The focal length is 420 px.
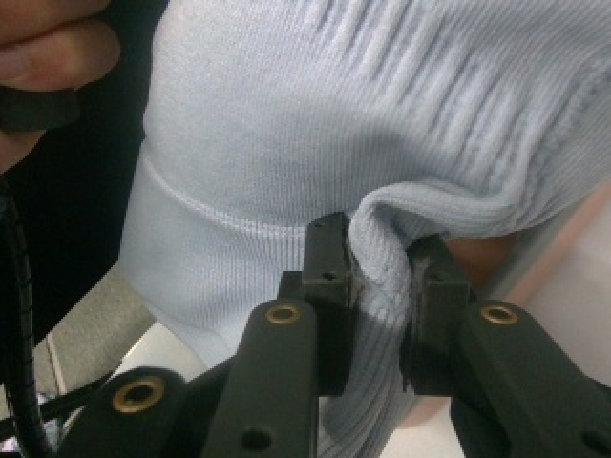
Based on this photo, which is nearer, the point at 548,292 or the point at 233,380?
the point at 233,380

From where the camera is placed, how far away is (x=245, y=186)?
103 mm

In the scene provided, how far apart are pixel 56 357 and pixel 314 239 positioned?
158.9 cm

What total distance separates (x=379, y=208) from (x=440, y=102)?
24 mm

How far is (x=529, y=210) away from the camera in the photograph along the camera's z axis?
0.083 m

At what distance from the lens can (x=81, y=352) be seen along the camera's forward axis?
1.342 m

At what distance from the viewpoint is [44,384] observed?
4.469 ft

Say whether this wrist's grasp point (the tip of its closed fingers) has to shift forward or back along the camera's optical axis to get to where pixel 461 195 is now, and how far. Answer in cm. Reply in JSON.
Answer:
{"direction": "back", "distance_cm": 3.0}

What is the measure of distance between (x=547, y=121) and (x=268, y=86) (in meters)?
0.056

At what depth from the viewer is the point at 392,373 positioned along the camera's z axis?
0.082m

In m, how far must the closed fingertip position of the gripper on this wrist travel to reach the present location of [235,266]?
0.035

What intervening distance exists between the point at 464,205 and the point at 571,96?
28 mm

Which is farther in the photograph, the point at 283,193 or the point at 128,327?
the point at 128,327

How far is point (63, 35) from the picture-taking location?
11.2 centimetres

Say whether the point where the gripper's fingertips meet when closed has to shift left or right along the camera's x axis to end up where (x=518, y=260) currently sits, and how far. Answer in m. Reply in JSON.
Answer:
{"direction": "right", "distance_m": 0.046}

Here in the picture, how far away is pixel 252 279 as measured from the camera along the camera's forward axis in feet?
0.388

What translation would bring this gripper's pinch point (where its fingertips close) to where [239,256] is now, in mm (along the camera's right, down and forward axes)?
(-33, 1, 5)

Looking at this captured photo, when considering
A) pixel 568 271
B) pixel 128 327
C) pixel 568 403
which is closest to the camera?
pixel 568 403

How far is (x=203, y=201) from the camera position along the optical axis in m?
0.117

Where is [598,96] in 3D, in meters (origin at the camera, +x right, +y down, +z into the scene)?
(0.056, -0.025, 0.076)

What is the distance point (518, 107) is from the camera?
7.7 centimetres

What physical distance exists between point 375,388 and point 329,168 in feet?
0.153

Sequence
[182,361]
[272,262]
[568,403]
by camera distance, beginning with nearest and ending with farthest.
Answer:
[568,403], [272,262], [182,361]

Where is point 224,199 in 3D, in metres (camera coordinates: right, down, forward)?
(-0.021, -0.008, 0.110)

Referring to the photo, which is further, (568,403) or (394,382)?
(394,382)

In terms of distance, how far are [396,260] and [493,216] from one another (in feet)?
0.070

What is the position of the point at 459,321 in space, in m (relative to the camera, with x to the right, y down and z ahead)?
(0.028, 0.017, 0.075)
